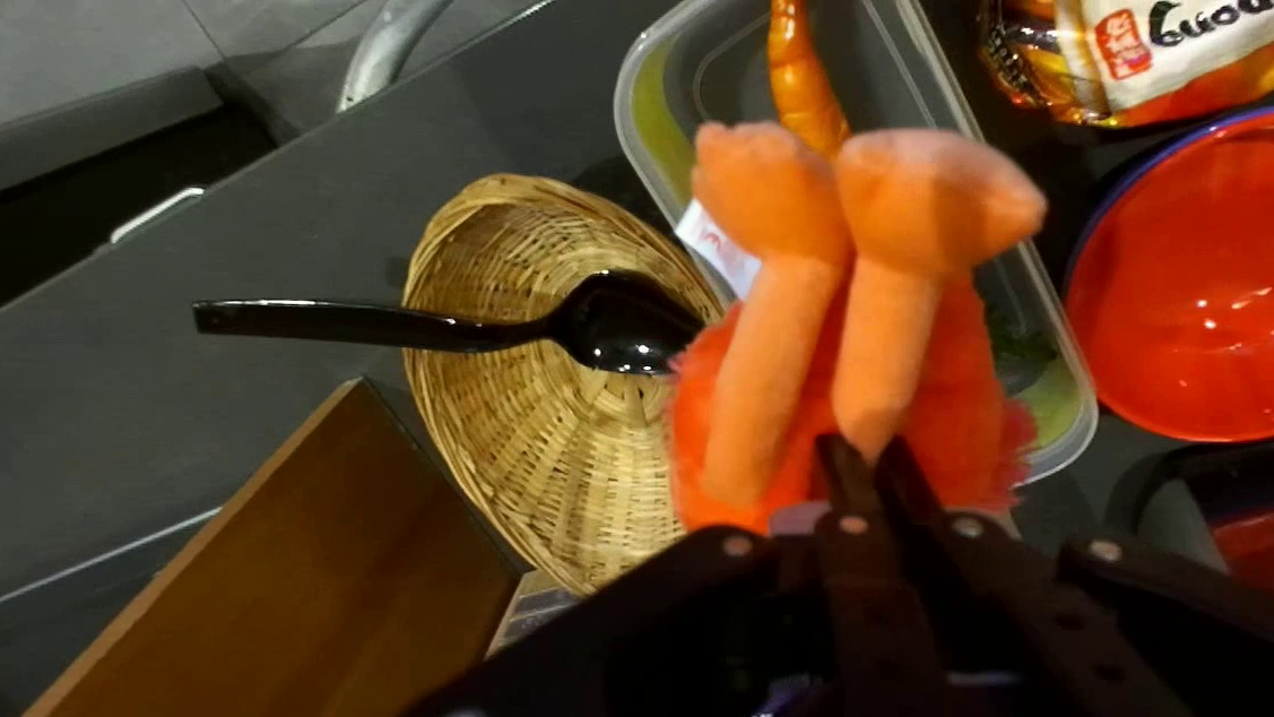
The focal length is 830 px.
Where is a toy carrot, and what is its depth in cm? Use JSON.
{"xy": [809, 111], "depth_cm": 31.8}
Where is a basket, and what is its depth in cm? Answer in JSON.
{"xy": [548, 428], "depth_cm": 45.6}
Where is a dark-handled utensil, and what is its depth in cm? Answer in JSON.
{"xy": [618, 324], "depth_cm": 40.4}
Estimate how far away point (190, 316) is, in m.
0.463
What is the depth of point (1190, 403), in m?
0.361
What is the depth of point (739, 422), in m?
0.159
